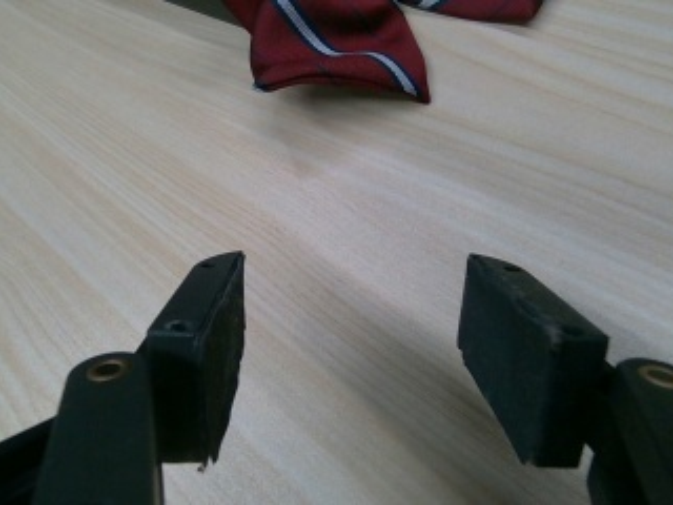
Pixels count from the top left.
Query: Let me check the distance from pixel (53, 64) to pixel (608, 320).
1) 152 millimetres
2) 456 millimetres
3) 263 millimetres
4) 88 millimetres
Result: 3
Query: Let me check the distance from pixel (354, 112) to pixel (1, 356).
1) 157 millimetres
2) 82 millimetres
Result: 1
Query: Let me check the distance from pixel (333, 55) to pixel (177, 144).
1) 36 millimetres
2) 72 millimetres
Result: 2
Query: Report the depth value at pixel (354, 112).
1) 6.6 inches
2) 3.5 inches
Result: 1
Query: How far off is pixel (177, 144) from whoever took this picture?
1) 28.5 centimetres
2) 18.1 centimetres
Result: 2
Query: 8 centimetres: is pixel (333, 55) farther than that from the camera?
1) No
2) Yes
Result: 2
